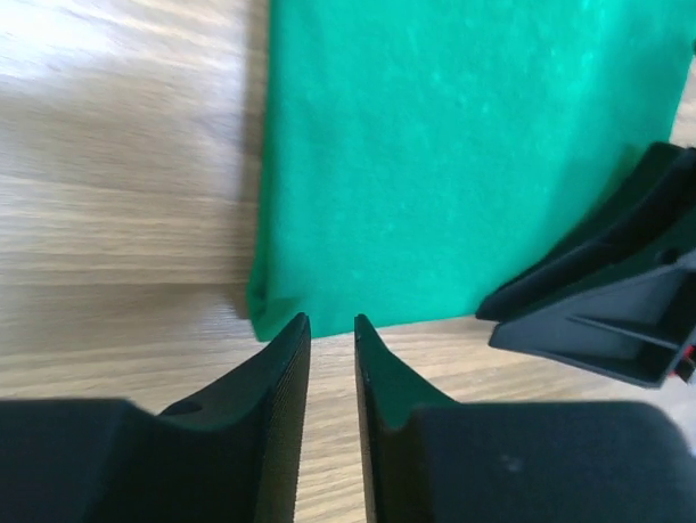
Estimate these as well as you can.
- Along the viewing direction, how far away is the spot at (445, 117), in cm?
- About 19.1 cm
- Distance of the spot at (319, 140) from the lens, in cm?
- About 16.4 cm
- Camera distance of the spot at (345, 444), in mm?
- About 227 mm
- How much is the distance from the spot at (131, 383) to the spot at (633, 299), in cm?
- About 21.8 cm
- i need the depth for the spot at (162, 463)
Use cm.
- About 3.9 cm
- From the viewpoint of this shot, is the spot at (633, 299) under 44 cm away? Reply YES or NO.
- YES
